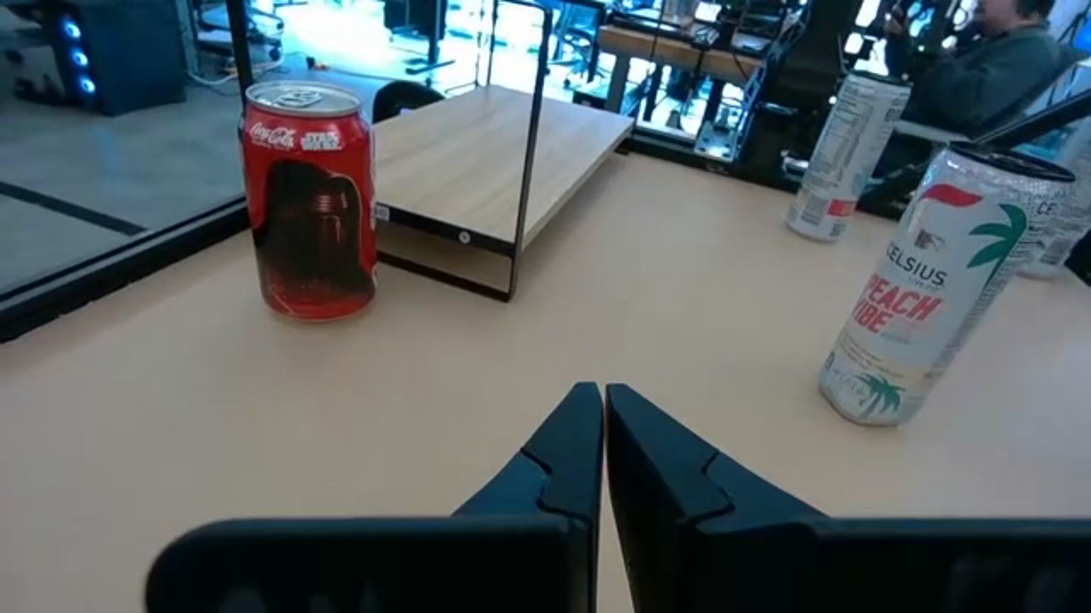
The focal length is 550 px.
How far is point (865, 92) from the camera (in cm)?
48.4
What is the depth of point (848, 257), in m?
0.538
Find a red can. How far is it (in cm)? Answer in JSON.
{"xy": [311, 201], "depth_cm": 27.2}
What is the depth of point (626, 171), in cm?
65.0
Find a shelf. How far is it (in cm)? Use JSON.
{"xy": [486, 162], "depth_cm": 46.7}
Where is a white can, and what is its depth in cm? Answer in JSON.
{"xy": [917, 281], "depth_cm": 26.7}
